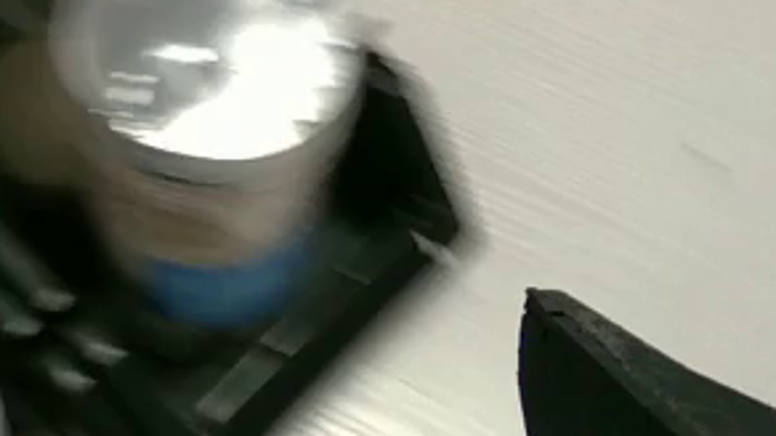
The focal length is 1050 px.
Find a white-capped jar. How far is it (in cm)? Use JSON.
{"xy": [208, 49], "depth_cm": 20.5}
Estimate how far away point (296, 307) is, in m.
0.296
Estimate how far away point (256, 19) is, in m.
0.209
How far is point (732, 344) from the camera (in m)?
0.345
